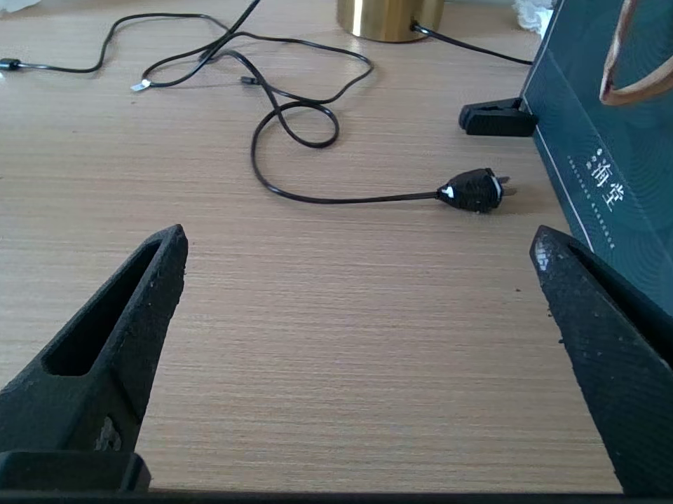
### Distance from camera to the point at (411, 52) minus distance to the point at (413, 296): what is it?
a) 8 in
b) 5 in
a

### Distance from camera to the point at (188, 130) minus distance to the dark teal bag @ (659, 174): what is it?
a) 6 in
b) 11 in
a

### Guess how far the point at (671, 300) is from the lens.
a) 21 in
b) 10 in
b

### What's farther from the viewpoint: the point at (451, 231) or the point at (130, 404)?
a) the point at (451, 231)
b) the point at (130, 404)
a

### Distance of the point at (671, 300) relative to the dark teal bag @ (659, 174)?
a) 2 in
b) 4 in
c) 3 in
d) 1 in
c

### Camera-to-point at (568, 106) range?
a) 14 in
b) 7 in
a

